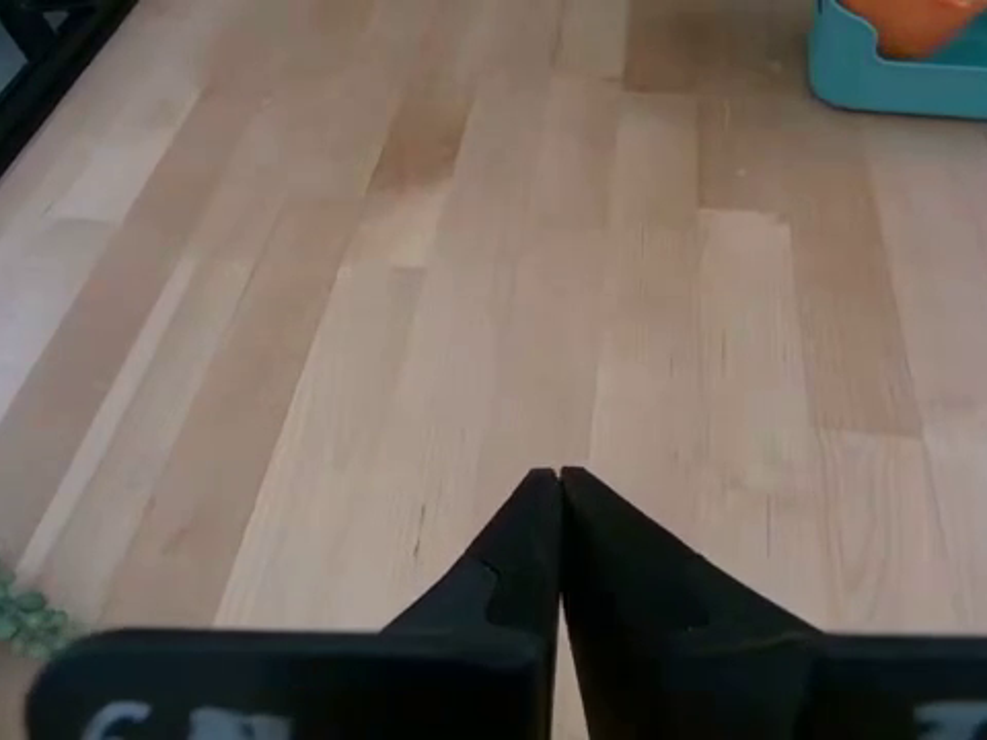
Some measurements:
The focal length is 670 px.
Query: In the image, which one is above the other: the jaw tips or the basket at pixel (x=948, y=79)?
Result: the basket at pixel (x=948, y=79)
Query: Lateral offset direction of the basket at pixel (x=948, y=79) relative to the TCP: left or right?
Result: right
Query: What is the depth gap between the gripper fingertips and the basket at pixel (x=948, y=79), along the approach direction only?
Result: around 0.299 m
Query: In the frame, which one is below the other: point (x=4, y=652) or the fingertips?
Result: point (x=4, y=652)
